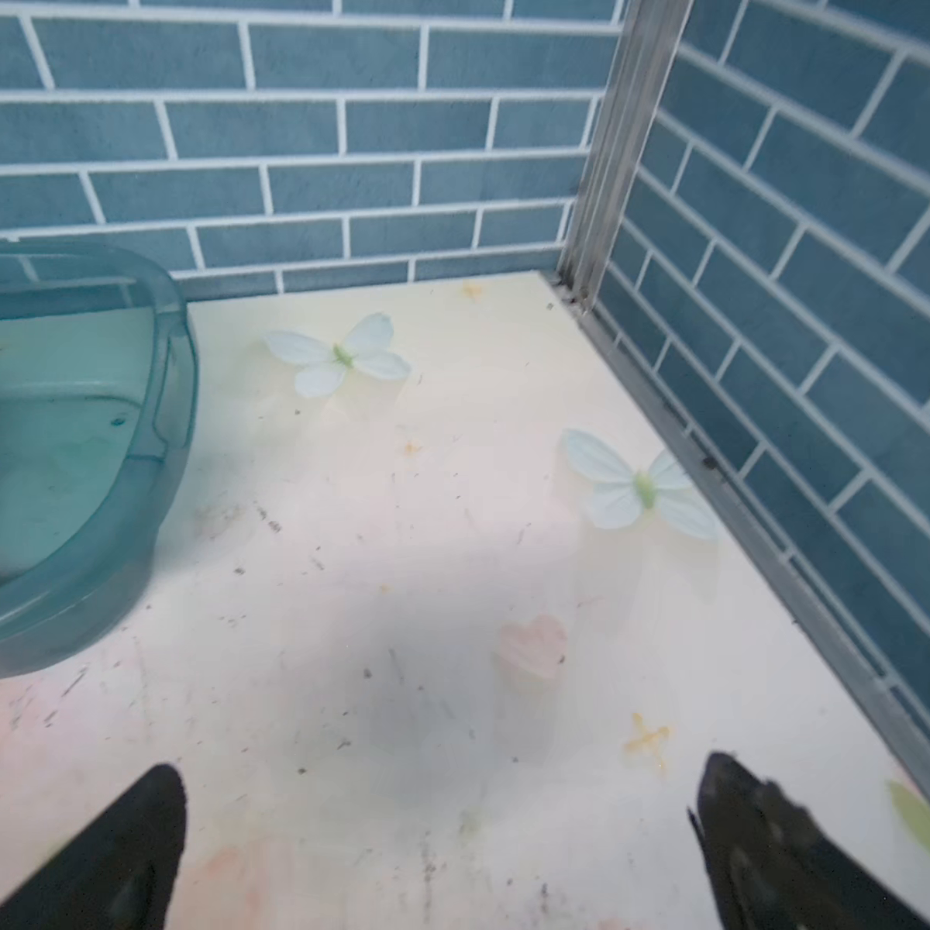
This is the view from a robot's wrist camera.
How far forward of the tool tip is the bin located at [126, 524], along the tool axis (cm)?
12.0

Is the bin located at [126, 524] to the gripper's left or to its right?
left

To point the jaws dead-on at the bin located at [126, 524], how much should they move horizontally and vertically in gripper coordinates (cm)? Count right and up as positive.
-12.3, -2.3

